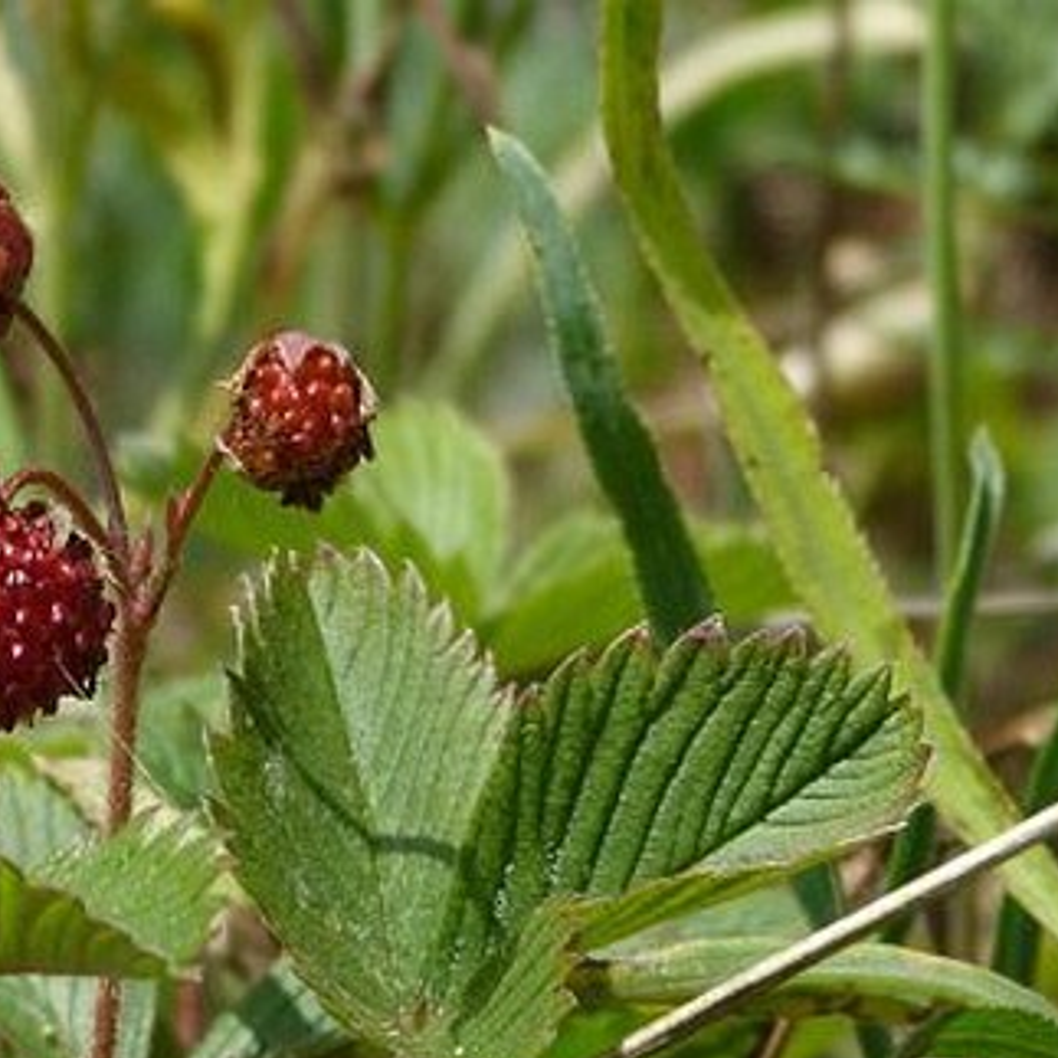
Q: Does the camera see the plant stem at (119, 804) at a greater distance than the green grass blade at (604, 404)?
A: no
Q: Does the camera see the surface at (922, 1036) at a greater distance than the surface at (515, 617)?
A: no
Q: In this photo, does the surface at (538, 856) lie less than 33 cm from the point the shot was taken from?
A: yes
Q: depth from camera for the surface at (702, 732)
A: 23.7 cm
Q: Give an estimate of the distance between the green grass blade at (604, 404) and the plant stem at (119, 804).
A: 5.1 cm
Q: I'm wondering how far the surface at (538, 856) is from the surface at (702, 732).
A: 1.0 cm
